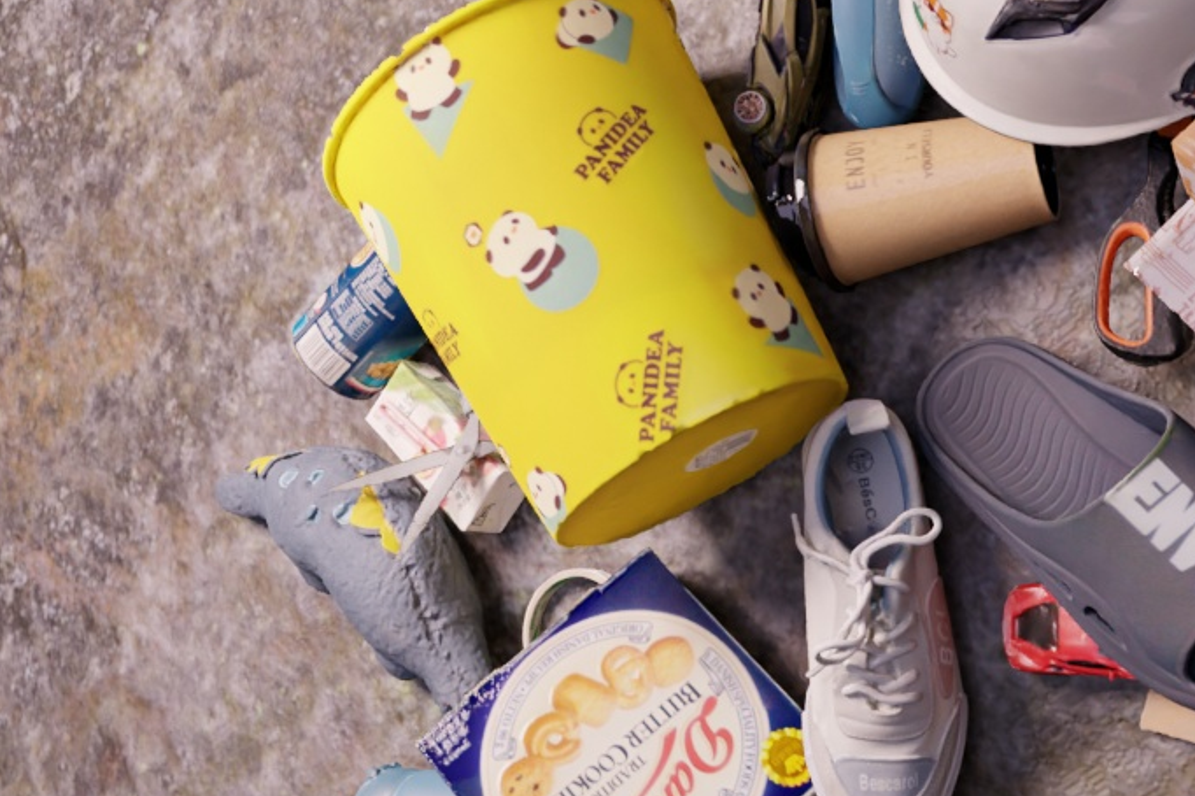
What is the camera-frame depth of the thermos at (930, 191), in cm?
87.4
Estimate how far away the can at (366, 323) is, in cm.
109.5
